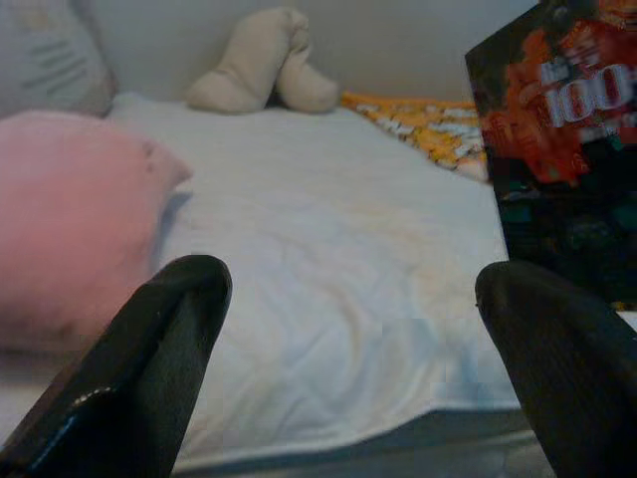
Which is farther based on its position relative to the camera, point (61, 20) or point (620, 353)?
point (61, 20)

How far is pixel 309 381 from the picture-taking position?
1.248ft

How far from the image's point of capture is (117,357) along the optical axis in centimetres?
6.0

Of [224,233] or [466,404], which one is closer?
[466,404]

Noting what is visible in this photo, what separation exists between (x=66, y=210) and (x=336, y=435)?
0.31 metres

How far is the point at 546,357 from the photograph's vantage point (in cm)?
7.5

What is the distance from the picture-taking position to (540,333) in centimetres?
7.7

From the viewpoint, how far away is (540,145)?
25.2cm

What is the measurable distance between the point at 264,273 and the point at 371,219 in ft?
0.77

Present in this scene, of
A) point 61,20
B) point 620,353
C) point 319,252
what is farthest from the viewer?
point 61,20

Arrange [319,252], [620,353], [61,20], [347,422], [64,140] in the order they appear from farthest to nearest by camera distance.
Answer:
[61,20] > [319,252] > [64,140] > [347,422] > [620,353]

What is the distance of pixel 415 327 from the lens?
1.426 ft

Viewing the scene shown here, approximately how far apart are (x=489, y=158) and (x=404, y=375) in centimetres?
21.6

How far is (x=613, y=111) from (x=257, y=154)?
733 millimetres

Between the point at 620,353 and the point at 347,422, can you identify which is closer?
the point at 620,353

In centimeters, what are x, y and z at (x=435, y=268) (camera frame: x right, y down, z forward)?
(15.1, 3.7, 53.6)

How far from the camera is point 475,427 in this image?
398mm

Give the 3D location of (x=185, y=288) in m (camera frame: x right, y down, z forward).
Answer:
(-0.026, 0.009, 0.078)

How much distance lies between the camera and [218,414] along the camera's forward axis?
0.35m

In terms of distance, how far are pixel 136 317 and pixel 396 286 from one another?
1.444ft

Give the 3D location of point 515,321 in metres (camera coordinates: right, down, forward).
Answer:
(0.042, 0.017, 0.087)

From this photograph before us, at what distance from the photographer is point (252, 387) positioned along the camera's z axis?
1.207 ft

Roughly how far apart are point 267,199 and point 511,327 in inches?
23.86
